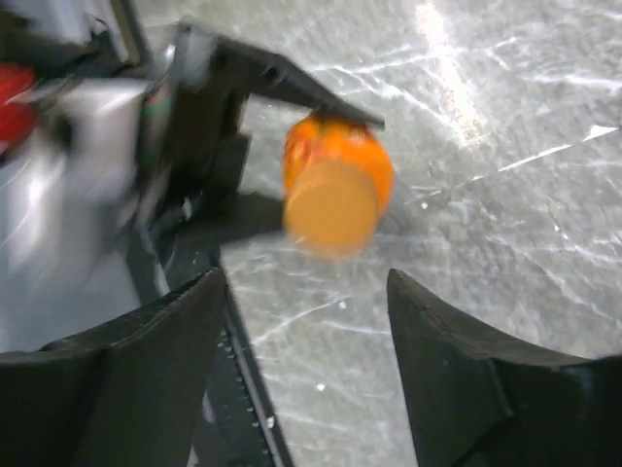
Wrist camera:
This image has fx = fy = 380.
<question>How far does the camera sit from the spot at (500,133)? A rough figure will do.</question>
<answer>36 centimeters or so.</answer>
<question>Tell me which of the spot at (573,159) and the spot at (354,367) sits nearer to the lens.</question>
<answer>The spot at (573,159) is closest.</answer>
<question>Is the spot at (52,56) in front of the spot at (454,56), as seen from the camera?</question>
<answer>yes</answer>
